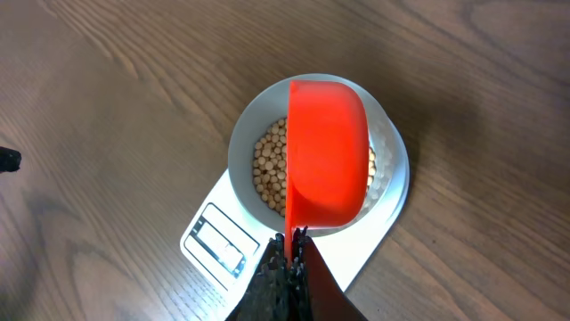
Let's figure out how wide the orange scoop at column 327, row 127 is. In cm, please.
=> 2.6 cm wide.
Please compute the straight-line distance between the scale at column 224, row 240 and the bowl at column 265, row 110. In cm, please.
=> Around 13.0 cm.
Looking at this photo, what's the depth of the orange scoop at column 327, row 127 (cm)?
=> Around 9.3 cm.
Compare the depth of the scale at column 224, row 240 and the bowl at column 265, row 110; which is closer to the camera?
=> The bowl.
